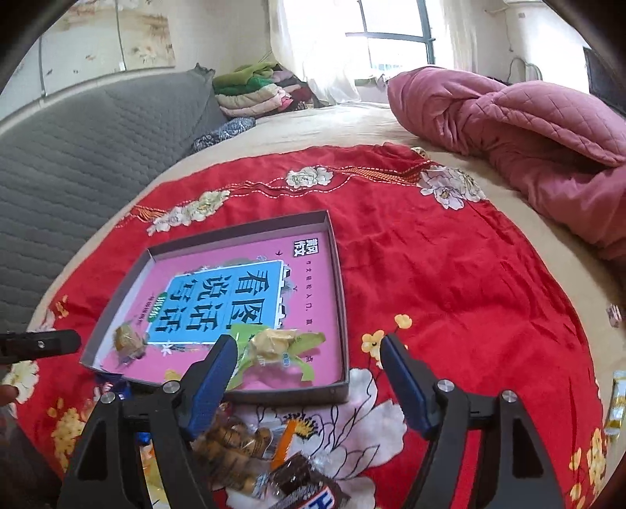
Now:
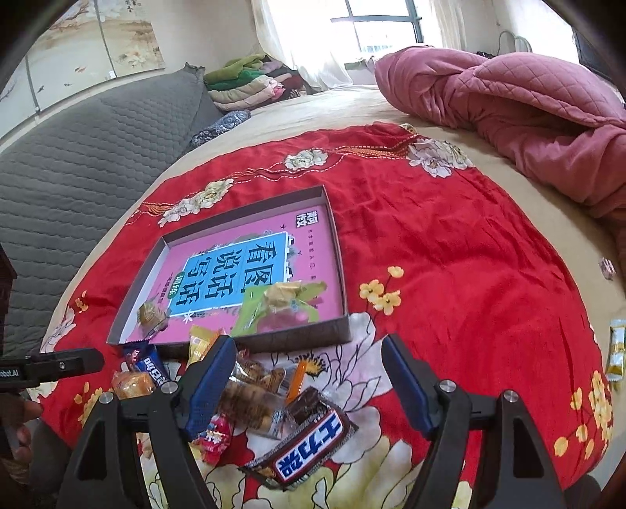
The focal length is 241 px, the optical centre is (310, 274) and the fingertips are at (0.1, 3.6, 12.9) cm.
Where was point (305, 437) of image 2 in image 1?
out of view
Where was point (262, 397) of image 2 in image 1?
[245, 464]
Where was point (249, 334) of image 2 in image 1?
[232, 388]
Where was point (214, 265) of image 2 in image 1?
[200, 291]
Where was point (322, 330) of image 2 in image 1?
[317, 391]
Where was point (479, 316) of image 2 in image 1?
[492, 378]
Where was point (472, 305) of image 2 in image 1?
[486, 366]
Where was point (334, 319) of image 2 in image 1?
[331, 385]
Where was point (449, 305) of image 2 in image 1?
[461, 366]
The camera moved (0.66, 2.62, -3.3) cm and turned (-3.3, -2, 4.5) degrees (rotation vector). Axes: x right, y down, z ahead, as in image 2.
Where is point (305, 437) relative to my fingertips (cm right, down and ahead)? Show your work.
Same point in image 1: out of view, so can't triangulate
Estimated depth ≈ 12.3 cm
Right of the camera ≈ -0.3 cm
Down from the camera ≈ 10.0 cm
From the fingertips = (right, down, depth) - fingertips = (-0.3, 10.0, 12.3) - (0.1, 3.6, 12.9) = (-0.4, 6.4, -0.6) cm
Between the fingers? no
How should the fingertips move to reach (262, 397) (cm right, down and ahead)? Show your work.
Same point in image 1: (245, 464)
Lens distortion: too large to triangulate
Estimated depth ≈ 15.0 cm
Right of the camera ≈ -3.3 cm
Down from the camera ≈ 8.6 cm
From the fingertips = (right, down, depth) - fingertips = (-3.3, 8.6, 15.0) - (0.1, 3.6, 12.9) = (-3.4, 5.0, 2.1) cm
Between the fingers? no
